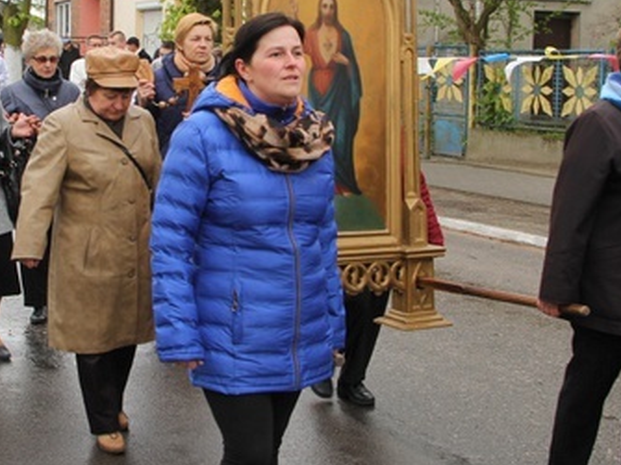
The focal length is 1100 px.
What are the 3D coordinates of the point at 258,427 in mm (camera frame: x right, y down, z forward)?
(-160, 587, 3381)

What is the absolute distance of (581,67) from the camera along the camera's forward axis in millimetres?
18108

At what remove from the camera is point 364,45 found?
17.5 feet

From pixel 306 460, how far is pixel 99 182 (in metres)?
1.54

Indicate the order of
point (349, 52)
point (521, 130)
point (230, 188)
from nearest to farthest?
point (230, 188) < point (349, 52) < point (521, 130)

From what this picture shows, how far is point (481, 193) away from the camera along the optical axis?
52.6 ft

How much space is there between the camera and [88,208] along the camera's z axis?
481 cm

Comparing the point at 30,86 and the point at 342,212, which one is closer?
the point at 342,212

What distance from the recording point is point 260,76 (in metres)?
3.45

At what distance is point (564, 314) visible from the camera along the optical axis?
4308mm

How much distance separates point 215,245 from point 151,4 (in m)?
29.2

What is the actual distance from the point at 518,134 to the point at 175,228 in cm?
1632

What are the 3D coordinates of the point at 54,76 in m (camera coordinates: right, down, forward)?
(-1.53, -0.93, 6.48)

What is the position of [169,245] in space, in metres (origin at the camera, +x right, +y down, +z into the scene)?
(-0.43, 0.04, 3.32)

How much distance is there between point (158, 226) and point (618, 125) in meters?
1.82

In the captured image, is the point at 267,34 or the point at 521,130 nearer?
the point at 267,34

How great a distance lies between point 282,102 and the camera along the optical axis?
3.48 m

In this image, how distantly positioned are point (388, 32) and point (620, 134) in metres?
1.55

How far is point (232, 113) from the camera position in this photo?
11.1 ft

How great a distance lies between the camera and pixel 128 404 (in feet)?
18.7

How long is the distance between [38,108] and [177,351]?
355 centimetres

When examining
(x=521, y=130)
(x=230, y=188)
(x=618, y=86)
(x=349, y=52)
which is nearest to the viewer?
(x=230, y=188)

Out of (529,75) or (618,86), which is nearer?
(618,86)
